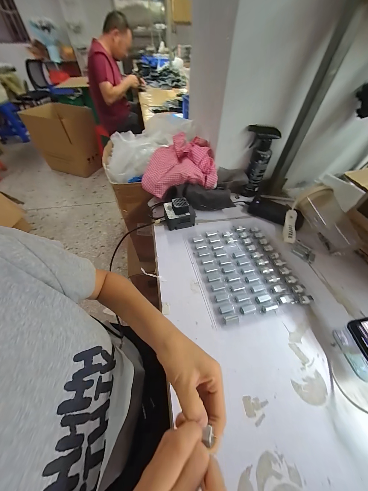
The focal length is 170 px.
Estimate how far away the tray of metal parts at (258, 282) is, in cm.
41.1
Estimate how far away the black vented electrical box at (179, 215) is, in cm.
49.6
